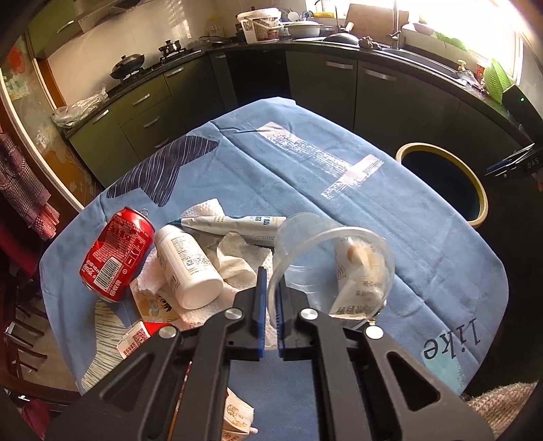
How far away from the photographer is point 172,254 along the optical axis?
17.3 cm

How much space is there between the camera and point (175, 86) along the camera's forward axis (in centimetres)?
123.6

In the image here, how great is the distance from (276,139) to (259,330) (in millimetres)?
310

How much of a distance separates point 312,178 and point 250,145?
12.5cm

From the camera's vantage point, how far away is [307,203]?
24.5 cm

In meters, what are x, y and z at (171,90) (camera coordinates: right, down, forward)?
(-0.753, -1.018, 1.233)

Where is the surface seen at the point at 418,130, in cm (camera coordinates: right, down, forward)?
(53.4, -33.1, 55.0)

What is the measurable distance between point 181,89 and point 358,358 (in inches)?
70.50

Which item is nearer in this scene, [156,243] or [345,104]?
[156,243]

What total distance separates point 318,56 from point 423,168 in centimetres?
65.2

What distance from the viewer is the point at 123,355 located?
104 millimetres

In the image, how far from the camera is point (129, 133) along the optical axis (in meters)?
1.231

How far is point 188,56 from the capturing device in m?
1.126

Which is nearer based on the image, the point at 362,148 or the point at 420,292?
the point at 420,292

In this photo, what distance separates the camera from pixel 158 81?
1.127 meters

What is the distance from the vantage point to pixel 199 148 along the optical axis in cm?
33.4

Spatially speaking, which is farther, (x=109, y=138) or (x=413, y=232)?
(x=109, y=138)
